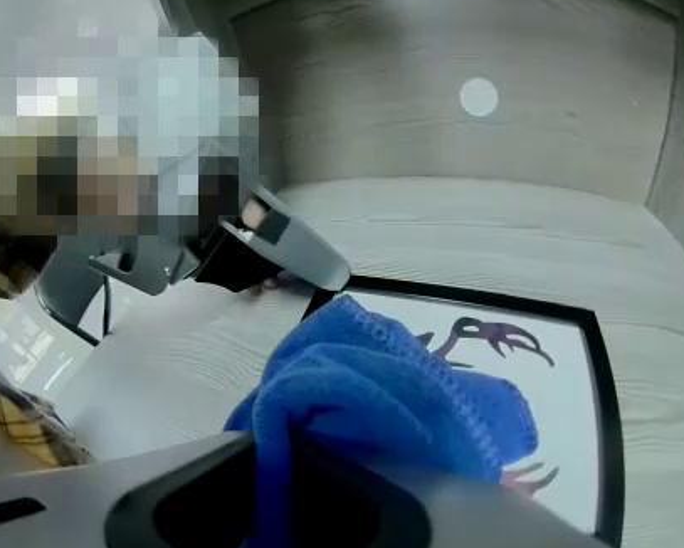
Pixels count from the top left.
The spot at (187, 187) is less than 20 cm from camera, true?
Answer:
yes
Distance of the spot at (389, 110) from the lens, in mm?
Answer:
around 332 mm
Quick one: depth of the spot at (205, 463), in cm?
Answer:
around 5.9 cm
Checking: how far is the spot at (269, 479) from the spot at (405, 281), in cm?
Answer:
around 16.1 cm
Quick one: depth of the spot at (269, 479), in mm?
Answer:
around 78 mm
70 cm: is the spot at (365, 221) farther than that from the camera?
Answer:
no
